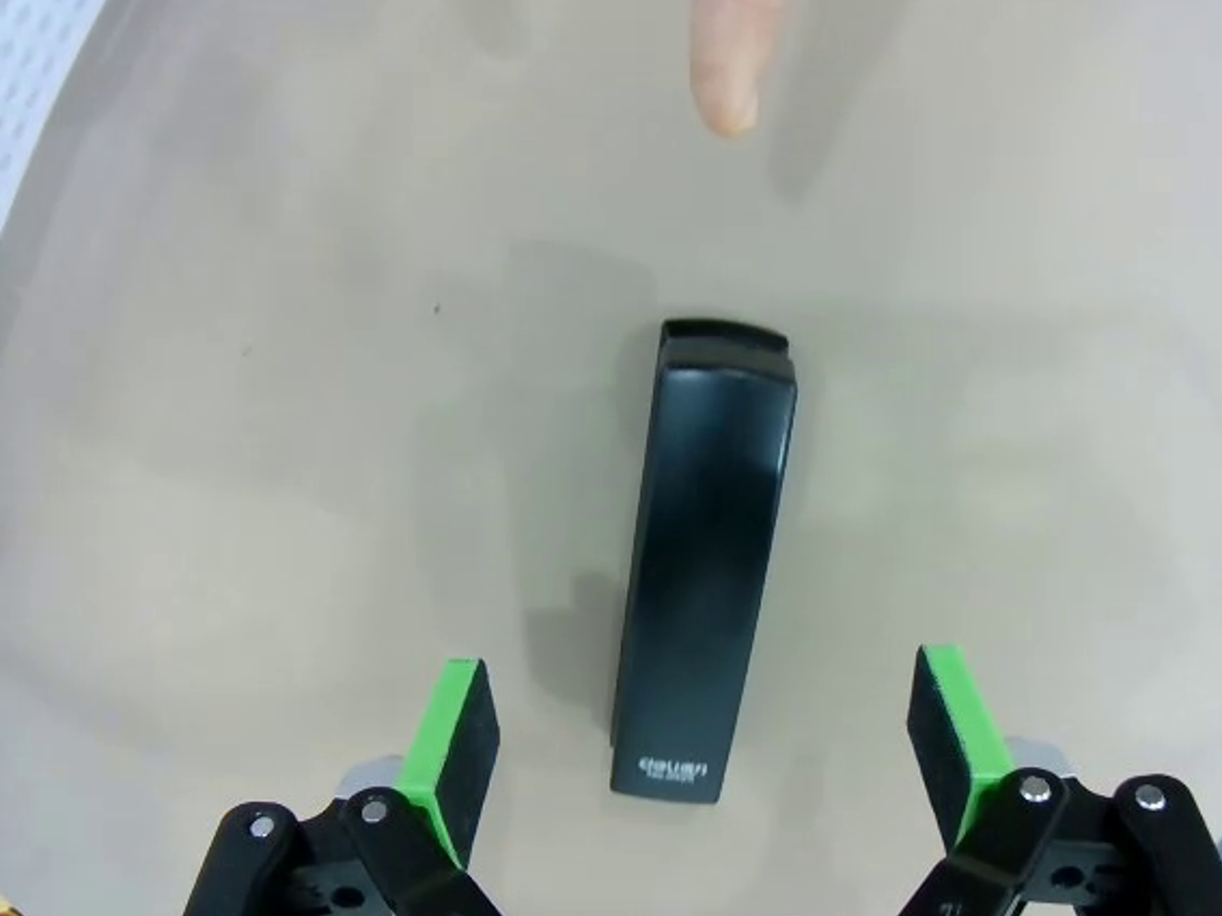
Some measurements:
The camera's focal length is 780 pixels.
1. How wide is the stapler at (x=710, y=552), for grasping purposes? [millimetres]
28
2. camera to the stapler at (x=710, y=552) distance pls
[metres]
0.159
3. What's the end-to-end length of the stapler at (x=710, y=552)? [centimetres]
12.2
